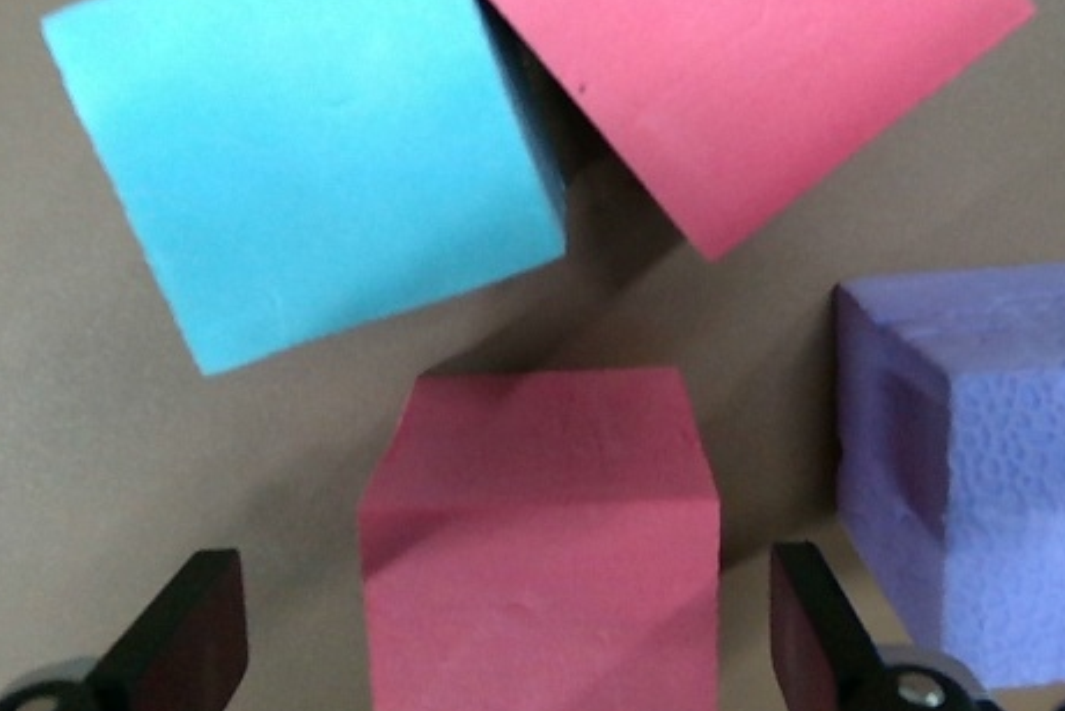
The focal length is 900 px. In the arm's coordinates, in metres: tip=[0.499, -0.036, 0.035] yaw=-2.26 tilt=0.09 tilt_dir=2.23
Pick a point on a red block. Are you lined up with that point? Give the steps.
Red block: pixel (540, 517)
Spot straight below the gripper: (509, 556)
Offset right in the picture ≈ 0.007 m
Offset up in the picture ≈ 0.019 m
Picture right, in the arm's axes = (cos(yaw), sin(yaw)) = (cos(-2.26), sin(-2.26)) = (-0.636, -0.772)
Picture up, in the arm's axes = (-sin(yaw), cos(yaw)) = (0.772, -0.636)
Move = offset right × picture right + offset up × picture up = 0.007 × (-0.636, -0.772) + 0.019 × (0.772, -0.636) = (0.010, -0.017) m
Goal = tip + move = (0.499, -0.036) + (0.010, -0.017) = (0.509, -0.053) m
Length of the move = √(0.010² + (-0.017)²) = 0.01972 m
Lined up (within 0.02 m)? 0.01972 < 0.02, so yes
